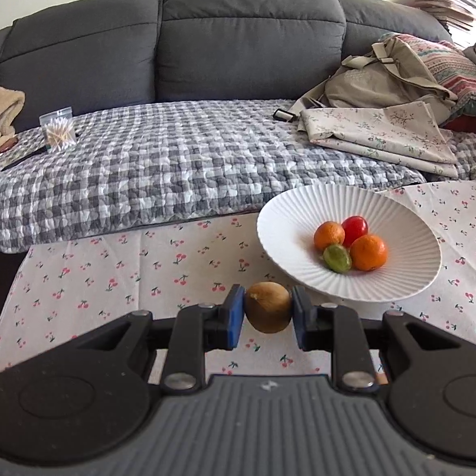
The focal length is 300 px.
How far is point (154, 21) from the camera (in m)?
0.745
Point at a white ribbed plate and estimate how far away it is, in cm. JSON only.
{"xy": [289, 219], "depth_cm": 37.0}
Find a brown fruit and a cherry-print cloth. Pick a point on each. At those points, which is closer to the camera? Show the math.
Brown fruit: at (269, 311), depth ≈ 13.3 cm
Cherry-print cloth: at (70, 287), depth ≈ 29.5 cm
Depths: 13.3 < 29.5
Closer: brown fruit
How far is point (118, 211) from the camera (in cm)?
38.1
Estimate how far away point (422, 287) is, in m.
0.258
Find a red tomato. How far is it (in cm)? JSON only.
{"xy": [354, 227], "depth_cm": 34.9}
